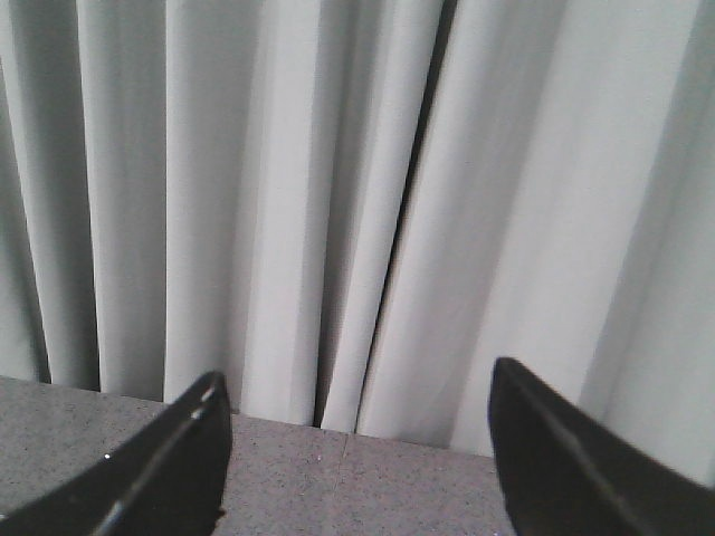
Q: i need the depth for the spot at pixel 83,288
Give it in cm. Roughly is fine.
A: approx. 68 cm
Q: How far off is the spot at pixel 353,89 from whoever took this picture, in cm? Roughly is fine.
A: approx. 56 cm
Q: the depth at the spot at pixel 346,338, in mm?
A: approx. 619 mm
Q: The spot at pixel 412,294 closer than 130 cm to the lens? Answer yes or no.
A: yes
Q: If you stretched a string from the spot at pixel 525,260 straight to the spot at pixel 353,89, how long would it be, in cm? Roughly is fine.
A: approx. 26 cm
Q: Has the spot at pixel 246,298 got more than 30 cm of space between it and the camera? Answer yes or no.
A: yes
